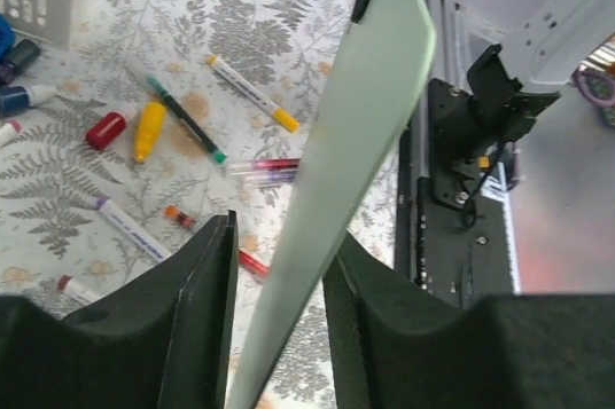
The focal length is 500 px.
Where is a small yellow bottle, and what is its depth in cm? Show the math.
Position in the image: (154, 112)
Endpoints: (139, 162), (157, 102)
Apparent span = sqrt((157 - 139)**2 + (162 - 102)**2) = 63 px
Actual span ~ 6.1 cm
Depth = focal length * actual span / apparent span = 500 * 6.1 / 63 = 48.4 cm
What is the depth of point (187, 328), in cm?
9.0
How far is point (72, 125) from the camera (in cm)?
44.6
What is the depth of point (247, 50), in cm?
57.9
